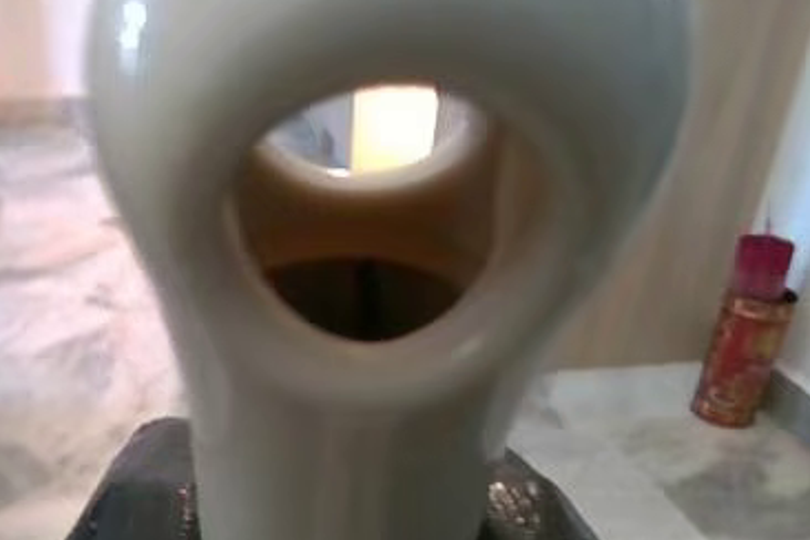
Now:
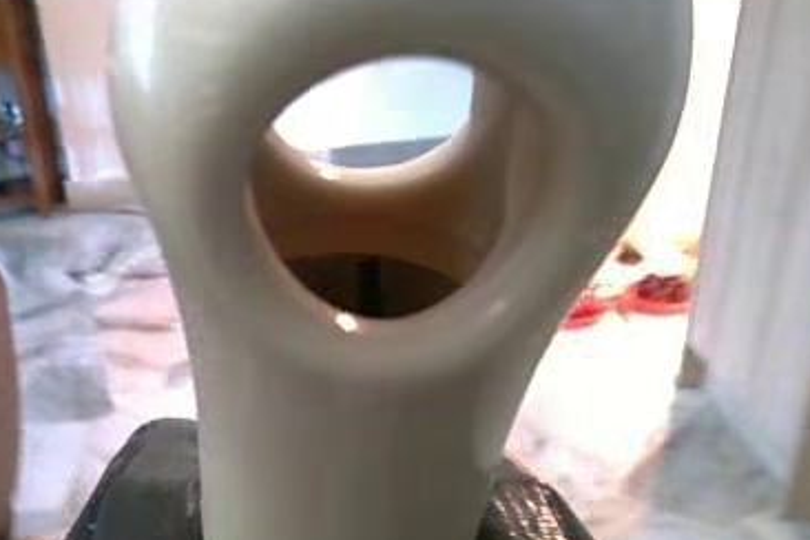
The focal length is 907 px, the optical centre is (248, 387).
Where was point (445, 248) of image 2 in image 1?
on the gripper
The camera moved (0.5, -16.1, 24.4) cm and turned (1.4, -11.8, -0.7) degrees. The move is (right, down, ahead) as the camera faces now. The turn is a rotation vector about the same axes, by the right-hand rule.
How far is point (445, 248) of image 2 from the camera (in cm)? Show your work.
Same point in image 1: it moves with the camera, so can't triangulate
Depth by eye ≈ 6.2 cm
